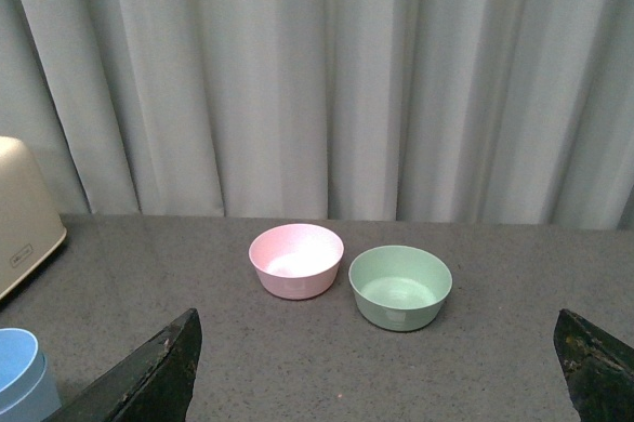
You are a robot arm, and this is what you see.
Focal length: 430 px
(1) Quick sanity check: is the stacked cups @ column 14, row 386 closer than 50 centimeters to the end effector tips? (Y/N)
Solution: Y
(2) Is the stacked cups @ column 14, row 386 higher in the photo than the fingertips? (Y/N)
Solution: N
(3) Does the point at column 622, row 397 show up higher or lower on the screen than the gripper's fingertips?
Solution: lower
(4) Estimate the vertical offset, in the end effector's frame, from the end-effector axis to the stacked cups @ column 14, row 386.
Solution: down by 19.0 centimeters
